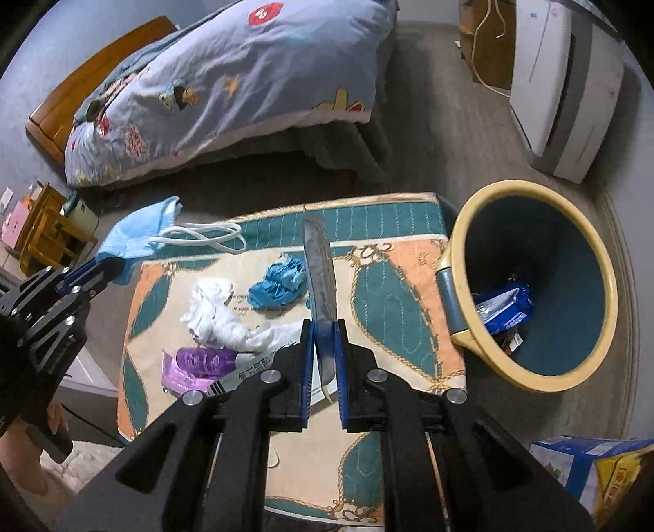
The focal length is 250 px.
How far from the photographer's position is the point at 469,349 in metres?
0.216

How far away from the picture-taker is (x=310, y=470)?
0.653 ft

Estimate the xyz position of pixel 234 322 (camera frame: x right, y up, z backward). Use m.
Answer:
(-0.103, -0.063, -0.274)

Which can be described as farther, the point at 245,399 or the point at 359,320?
the point at 359,320

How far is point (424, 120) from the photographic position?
72.8 cm

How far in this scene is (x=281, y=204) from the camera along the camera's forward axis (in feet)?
2.266

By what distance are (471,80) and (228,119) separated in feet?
3.955

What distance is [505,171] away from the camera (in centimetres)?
56.2

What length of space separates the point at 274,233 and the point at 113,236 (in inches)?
8.79

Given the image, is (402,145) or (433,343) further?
(402,145)

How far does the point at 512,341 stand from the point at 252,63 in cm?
66.1

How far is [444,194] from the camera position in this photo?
57.6 cm

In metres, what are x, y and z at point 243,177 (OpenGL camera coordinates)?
(-0.278, 0.313, -0.797)

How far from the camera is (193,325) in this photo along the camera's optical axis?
296 millimetres

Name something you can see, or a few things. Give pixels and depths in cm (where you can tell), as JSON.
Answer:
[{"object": "patterned rug", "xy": [388, 287], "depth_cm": 26.8}, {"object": "blue wrapper", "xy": [505, 309], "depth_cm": 34.5}, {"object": "flat teal card packet", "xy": [321, 266]}, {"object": "carton", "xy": [589, 463]}, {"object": "purple packet", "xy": [196, 364], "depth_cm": 25.6}, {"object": "crumpled white tissue", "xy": [221, 311], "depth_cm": 27.9}]

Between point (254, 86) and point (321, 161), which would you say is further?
point (321, 161)

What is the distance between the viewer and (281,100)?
35.3 centimetres
